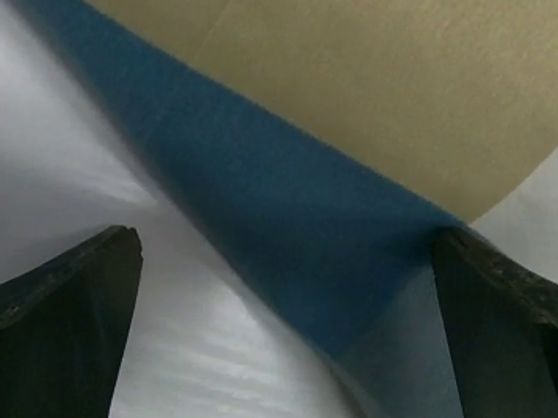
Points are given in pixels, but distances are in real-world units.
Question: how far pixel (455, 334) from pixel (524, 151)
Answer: about 4.5 cm

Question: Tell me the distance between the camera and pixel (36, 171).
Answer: about 14.4 cm

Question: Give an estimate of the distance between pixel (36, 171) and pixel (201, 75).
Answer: about 4.5 cm

